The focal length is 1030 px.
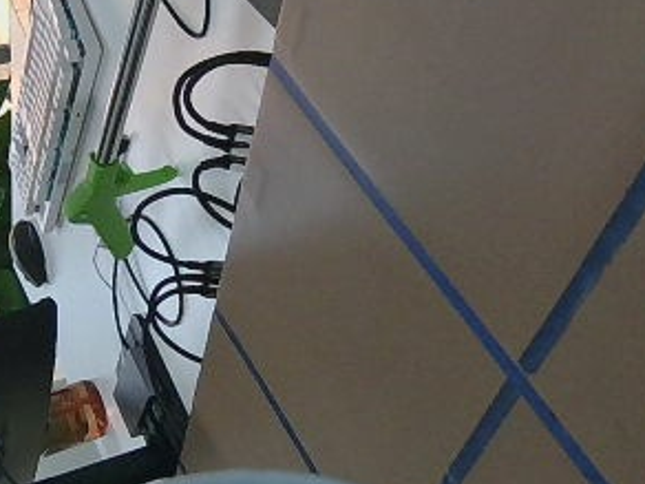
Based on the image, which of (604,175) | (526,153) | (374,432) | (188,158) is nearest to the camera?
(604,175)

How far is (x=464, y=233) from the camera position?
495 millimetres

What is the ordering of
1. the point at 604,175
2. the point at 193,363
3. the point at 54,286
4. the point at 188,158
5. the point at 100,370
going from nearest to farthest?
the point at 604,175 → the point at 188,158 → the point at 193,363 → the point at 100,370 → the point at 54,286

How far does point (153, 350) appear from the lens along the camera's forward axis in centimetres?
111.4

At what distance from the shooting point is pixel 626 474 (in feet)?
1.47

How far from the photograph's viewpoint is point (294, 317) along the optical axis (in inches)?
26.41

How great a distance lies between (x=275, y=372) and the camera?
72.2 cm

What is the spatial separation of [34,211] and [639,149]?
110.9 centimetres

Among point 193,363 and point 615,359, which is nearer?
point 615,359

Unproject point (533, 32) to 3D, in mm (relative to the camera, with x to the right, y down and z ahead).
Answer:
(83, -83, 423)

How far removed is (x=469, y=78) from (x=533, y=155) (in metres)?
0.05

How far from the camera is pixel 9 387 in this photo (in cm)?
101.5

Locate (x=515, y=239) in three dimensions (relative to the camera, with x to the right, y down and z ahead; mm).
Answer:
(84, -1, 466)

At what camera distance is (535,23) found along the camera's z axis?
16.57 inches

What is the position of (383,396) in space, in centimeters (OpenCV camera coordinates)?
(3.4, 8.9, 60.0)

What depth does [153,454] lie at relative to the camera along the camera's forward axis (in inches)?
45.20

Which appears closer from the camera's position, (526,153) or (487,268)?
(526,153)

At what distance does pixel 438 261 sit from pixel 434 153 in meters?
0.06

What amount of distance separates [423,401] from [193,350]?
1.511 feet

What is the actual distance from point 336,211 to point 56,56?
59.8 centimetres

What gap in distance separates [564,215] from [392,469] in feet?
0.78

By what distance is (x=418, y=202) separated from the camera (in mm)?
519
